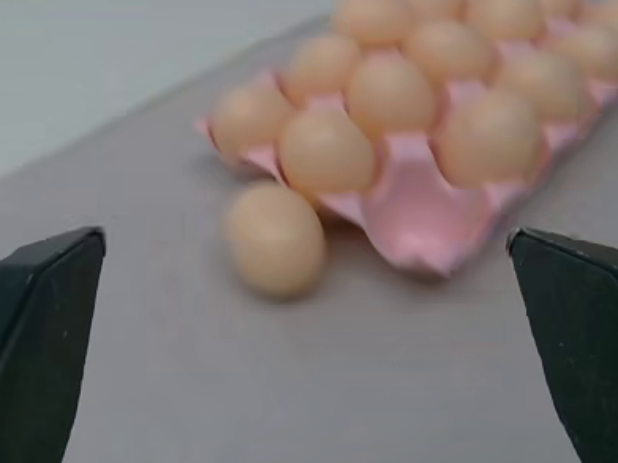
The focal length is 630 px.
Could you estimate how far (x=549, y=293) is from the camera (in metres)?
0.097

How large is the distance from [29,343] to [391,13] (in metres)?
0.278

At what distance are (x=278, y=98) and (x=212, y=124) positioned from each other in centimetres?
3.1

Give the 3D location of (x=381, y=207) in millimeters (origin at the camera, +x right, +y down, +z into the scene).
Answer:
(28, -10, 251)

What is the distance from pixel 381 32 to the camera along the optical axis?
0.306 m

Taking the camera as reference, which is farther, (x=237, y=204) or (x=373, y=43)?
(x=373, y=43)

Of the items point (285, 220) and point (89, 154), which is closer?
point (285, 220)

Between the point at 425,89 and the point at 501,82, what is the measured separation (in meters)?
0.034

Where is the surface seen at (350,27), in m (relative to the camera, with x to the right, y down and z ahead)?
(0.020, -0.101, 0.309)

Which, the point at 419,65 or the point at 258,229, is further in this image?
the point at 419,65

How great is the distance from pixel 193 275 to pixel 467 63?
155mm

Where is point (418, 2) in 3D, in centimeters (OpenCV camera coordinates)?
(5.7, -12.2, 33.4)

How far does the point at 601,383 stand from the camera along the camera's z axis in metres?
0.083

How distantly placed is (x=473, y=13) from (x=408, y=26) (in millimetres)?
38

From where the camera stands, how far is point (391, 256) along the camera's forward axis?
0.237 m

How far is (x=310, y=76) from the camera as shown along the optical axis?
0.287 metres

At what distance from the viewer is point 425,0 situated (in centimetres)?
33.3

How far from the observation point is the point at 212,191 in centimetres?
28.5

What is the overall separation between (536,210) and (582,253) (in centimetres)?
20.1

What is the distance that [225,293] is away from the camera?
0.243 metres

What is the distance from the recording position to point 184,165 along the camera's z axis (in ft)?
0.982
